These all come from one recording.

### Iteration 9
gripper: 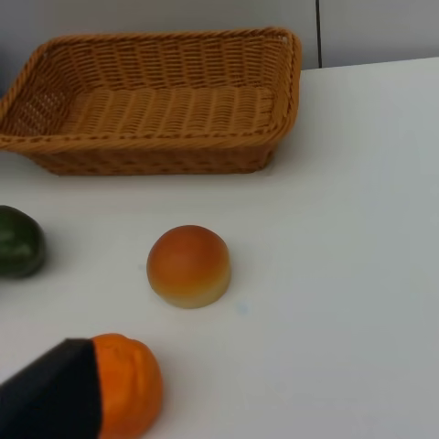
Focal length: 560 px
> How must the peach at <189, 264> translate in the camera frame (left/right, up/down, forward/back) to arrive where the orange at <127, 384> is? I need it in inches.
0.9 inches left; 2.7 inches down; 2.9 inches back
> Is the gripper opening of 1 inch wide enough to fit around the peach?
No

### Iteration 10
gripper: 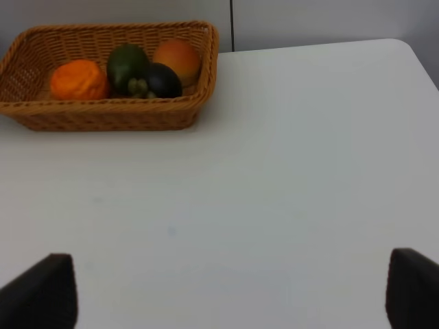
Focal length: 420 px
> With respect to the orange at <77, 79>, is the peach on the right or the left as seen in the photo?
Right
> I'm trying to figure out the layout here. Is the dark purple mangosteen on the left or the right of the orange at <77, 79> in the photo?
Right
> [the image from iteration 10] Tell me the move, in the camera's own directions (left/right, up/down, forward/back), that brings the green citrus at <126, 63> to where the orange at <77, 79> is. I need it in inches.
2.2 inches left; 1.0 inches down; 0.8 inches back
